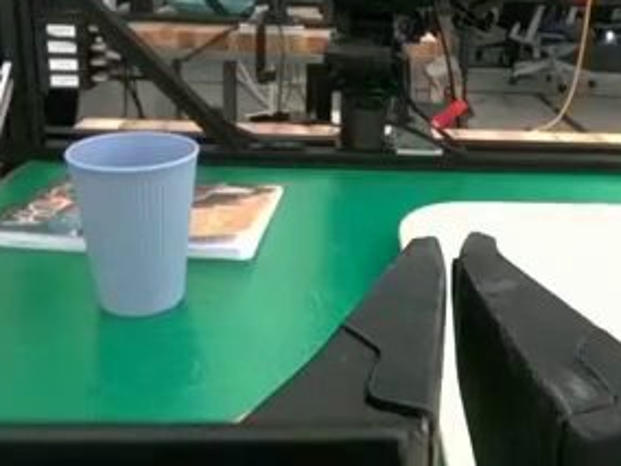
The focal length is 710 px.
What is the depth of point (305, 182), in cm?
71.8
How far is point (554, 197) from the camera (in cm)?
71.0
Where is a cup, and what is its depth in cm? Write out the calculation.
Location: (127, 167)
Endpoints: (132, 132), (132, 316)
Apparent span = 316 - 132 = 184 px
Actual span: about 12.3 cm
Distance = focal length * actual span / apparent span = 710 * 12.3 / 184 = 47.5 cm
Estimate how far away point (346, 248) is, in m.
0.578
